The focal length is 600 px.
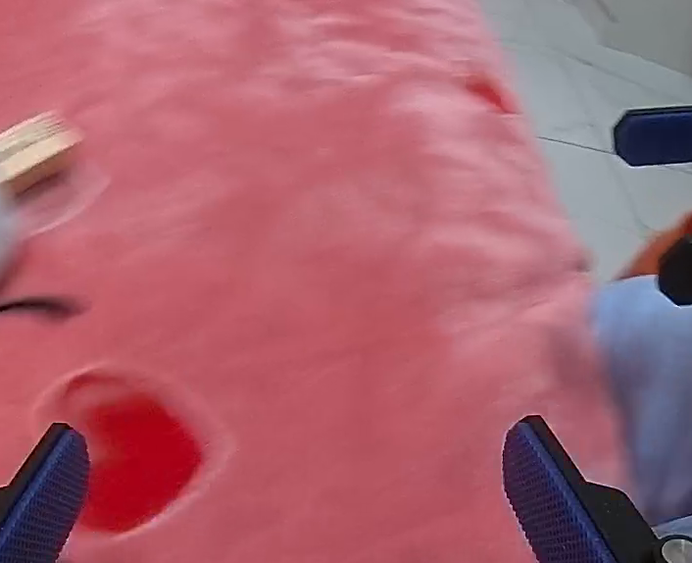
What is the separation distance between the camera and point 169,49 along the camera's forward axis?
30.2 cm

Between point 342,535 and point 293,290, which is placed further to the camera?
point 293,290

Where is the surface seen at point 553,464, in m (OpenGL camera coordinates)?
(0.037, -0.032, -0.099)

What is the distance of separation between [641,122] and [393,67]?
202mm

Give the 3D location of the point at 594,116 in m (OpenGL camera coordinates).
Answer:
(0.606, 0.395, -1.338)

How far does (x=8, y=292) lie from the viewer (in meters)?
0.201

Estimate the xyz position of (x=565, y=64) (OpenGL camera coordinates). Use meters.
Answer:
(0.588, 0.569, -1.455)

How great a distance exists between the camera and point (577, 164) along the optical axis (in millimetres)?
1206

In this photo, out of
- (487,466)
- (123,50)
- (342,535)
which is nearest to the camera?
(342,535)

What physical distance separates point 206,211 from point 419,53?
19.5cm

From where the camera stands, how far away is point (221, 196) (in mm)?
244

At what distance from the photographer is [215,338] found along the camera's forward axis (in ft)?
0.677

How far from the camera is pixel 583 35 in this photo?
160.1 cm

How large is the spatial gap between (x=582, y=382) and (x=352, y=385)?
11.4 cm

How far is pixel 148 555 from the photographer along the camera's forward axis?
0.160 m

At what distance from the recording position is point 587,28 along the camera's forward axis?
1642 millimetres

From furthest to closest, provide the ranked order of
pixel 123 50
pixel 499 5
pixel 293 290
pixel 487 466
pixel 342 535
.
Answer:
pixel 499 5 → pixel 123 50 → pixel 293 290 → pixel 487 466 → pixel 342 535

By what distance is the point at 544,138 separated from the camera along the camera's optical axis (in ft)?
4.035

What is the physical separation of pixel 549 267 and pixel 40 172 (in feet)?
0.785

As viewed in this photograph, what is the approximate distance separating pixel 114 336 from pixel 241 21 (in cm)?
22.0

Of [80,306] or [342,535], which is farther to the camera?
[80,306]

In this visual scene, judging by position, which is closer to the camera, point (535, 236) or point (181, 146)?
point (181, 146)

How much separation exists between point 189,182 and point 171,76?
3.13 inches
